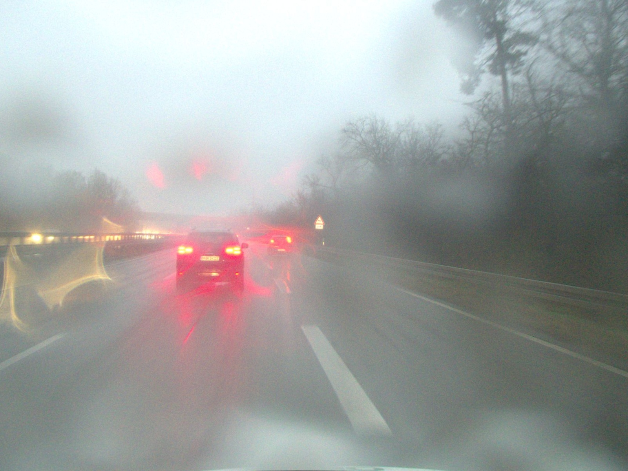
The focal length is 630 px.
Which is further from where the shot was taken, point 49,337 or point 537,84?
point 537,84

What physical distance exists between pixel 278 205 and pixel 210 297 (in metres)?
35.1

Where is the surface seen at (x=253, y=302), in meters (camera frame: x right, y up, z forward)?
(-1.51, -1.58, 15.81)

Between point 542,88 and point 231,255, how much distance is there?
51.6 feet

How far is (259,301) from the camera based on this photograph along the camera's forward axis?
624 inches

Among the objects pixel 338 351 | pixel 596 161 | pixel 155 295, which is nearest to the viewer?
pixel 338 351

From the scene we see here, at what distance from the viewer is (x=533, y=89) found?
25212 mm

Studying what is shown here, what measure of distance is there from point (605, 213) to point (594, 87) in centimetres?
472

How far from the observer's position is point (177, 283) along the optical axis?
15.6 m

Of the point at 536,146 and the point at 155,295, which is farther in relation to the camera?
the point at 536,146

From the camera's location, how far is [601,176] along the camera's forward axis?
27419 millimetres

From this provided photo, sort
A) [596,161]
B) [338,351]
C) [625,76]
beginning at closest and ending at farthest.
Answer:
[338,351] < [625,76] < [596,161]

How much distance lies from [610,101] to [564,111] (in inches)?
69.5

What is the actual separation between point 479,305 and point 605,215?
42.6 ft

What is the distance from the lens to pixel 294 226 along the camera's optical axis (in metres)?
50.6

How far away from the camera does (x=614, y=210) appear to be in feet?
80.5

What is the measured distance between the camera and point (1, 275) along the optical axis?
18.9 metres

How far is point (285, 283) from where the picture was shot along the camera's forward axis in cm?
5023

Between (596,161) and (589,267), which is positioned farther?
(596,161)

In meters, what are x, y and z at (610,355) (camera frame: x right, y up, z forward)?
(4.00, -1.53, 8.64)

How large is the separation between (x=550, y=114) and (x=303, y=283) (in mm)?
27750

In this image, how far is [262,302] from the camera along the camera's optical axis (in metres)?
16.0

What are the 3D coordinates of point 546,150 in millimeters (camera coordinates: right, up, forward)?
(9214, 3194, 25291)
